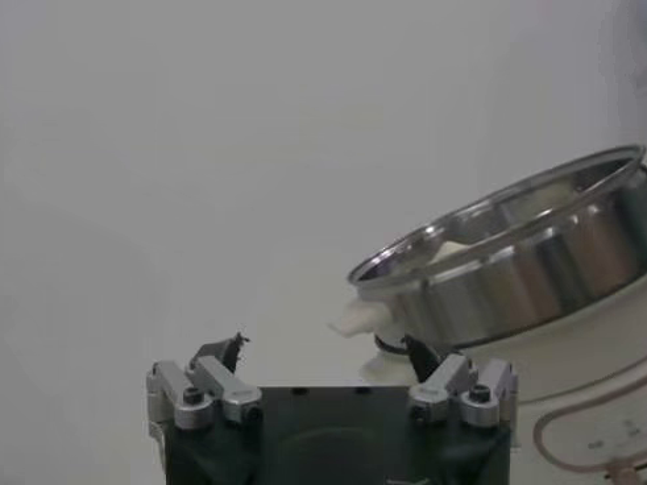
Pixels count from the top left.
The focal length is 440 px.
the spot at (227,108) distance to camera (millimetres) = 687
range to the spot at (431,310) (millimetres) = 342
depth difference (the spot at (186,198) farther than the spot at (568,353)) (millimetres) = 355
est. distance the spot at (211,208) to the spot at (568,353) (millimetres) = 518
measured distance the spot at (179,153) to the spot at (431,310) (millimetres) = 482
